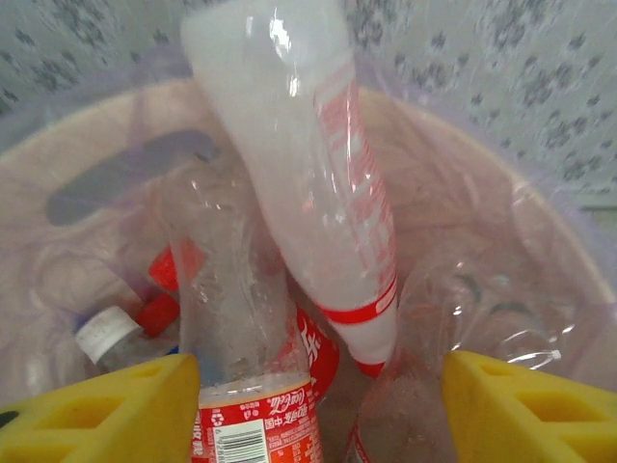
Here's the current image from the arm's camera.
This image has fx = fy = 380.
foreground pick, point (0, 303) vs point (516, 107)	point (0, 303)
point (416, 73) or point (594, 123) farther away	point (594, 123)
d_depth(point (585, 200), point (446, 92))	5.0 inches
